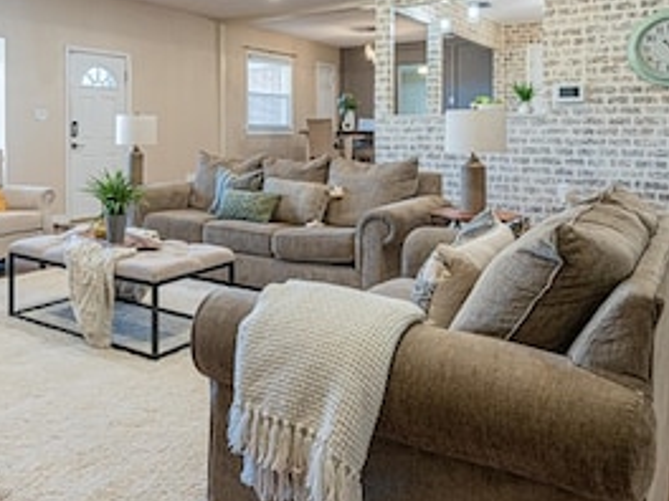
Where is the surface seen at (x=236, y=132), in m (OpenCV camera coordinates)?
(-1.39, -1.67, 9.29)

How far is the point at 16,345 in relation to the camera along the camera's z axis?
3.19m

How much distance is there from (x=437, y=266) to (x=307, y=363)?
0.51 m

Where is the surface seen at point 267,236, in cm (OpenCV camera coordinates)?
(-45, -11, 438)

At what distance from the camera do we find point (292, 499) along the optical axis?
5.55ft

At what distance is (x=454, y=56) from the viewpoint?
6.51m

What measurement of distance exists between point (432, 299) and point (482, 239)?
44 cm

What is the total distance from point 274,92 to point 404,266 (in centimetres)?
707

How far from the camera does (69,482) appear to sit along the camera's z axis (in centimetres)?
209

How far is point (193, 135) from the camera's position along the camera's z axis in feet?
28.1

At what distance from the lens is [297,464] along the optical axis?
5.31 feet

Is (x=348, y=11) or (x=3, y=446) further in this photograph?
(x=348, y=11)

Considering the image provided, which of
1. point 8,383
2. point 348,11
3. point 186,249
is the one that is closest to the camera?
point 8,383

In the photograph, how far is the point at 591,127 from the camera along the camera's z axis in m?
5.66

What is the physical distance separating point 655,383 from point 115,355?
7.58ft

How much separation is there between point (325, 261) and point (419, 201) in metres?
0.68

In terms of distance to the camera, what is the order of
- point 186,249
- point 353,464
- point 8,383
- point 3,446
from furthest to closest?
point 186,249, point 8,383, point 3,446, point 353,464

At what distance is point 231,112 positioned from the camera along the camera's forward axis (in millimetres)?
9146

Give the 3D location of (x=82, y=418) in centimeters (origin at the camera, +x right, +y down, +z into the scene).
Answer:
(-93, 60, 248)

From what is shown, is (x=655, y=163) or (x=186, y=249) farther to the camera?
(x=655, y=163)

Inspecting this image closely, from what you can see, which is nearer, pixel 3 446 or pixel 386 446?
pixel 386 446

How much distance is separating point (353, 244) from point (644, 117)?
276cm

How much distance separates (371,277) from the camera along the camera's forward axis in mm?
4016
